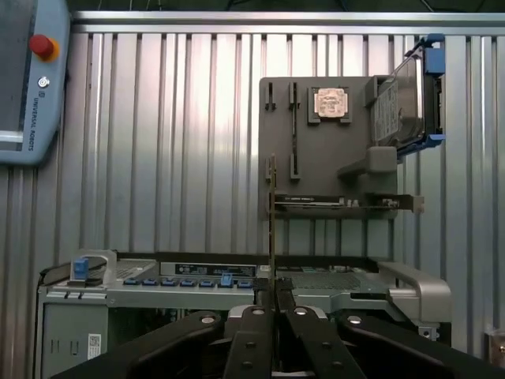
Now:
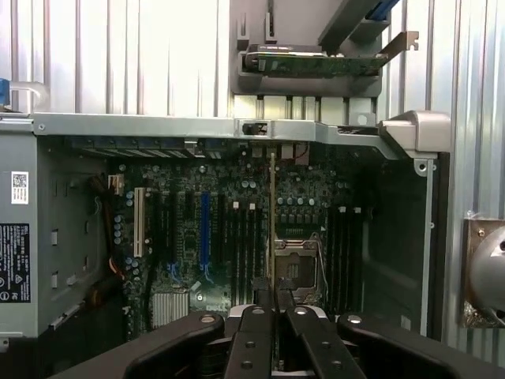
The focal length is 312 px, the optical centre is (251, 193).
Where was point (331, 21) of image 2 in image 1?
[348, 170]
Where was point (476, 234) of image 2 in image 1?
[498, 350]
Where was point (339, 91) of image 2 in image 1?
[358, 214]
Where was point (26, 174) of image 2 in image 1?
[99, 335]
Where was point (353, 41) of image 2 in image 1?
[370, 174]
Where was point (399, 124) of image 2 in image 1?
[404, 295]
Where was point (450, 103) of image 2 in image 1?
[465, 223]
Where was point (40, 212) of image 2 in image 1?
hidden
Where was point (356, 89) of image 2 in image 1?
[373, 214]
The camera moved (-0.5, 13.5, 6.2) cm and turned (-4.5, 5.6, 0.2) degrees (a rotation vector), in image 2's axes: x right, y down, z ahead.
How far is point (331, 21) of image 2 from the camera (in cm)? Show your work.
Match in image 1: (348, 170)
Lens distortion: small
Without the rotation = (348, 170) rotated by (4.5, -5.6, -0.2) degrees = (316, 146)
Shift in y = 146 - 21 = 125 px
Pixels from centre = 146 - 193 = -47 px
Depth = (focal length × move down - pixels from centre × move ahead) / shift = (312 × 13.5 - (-47) × 6.2) / 125 = (4212 - (-291.4)) / 125 = 4503.4 / 125 = 36.0 cm
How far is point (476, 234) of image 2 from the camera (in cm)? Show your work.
Match in image 1: (498, 350)
Lens distortion: small
Without the rotation = (498, 350) rotated by (4.5, -5.6, -0.2) degrees = (445, 311)
Shift in y = 311 - 234 = 77 px
Pixels from centre = 311 - 193 = 118 px
Depth = (focal length × move down - pixels from centre × move ahead) / shift = (312 × 13.5 - 118 × 6.2) / 77 = (4212 - 731.6) / 77 = 3480.4 / 77 = 45.2 cm
